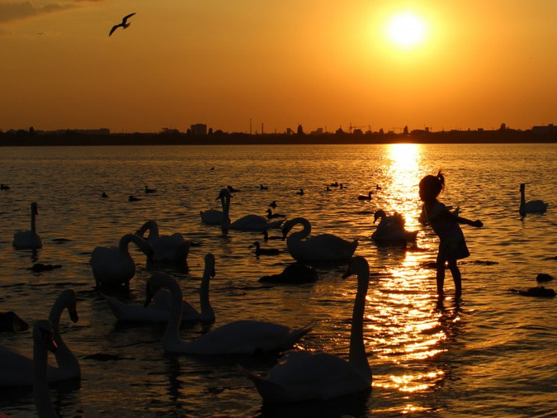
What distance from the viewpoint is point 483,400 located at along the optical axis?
29.9 ft

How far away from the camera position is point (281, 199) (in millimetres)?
43500

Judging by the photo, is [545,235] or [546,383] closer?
[546,383]

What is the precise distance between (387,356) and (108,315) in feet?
15.6

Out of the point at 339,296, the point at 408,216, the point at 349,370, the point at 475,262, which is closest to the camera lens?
the point at 349,370

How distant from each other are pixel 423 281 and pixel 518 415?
7568 millimetres

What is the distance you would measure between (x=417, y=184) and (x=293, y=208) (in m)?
26.8

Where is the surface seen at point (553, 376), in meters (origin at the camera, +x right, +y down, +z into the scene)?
(3.11, 1.89, 9.88)

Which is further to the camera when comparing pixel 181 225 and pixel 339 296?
pixel 181 225

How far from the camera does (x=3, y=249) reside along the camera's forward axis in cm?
2172

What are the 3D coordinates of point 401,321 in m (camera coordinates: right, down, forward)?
(1.78, 1.63, 12.64)

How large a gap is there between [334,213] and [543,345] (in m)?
22.8

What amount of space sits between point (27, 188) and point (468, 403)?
153 feet

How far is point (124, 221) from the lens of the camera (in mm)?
29832

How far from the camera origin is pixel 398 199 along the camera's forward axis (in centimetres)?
4544

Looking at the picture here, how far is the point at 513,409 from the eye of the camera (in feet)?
29.0

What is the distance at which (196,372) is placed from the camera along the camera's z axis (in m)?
10.2

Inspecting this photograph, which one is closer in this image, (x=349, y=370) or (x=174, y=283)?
(x=349, y=370)

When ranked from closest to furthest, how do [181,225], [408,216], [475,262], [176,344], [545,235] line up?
[176,344]
[475,262]
[545,235]
[181,225]
[408,216]

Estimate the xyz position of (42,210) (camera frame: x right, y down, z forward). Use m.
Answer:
(-9.41, 0.05, 35.03)

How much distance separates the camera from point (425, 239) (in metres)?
24.0

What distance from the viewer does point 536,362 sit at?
10448 mm

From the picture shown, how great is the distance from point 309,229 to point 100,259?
5.59 meters
